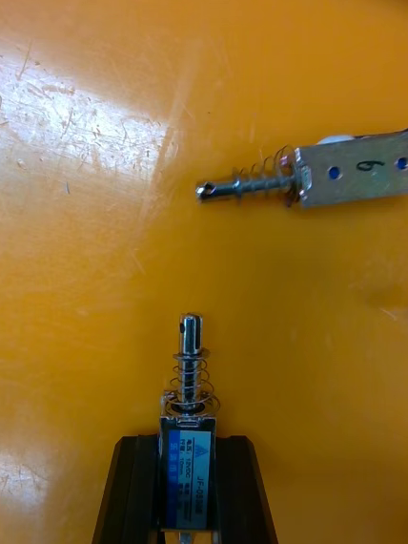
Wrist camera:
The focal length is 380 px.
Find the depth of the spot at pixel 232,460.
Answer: 0.091 meters
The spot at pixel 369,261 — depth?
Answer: 0.104 meters
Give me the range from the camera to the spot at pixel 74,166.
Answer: 0.094 meters
